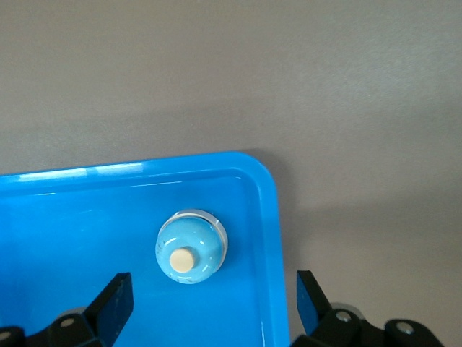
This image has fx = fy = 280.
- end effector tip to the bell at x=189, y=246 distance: 6.8 cm.
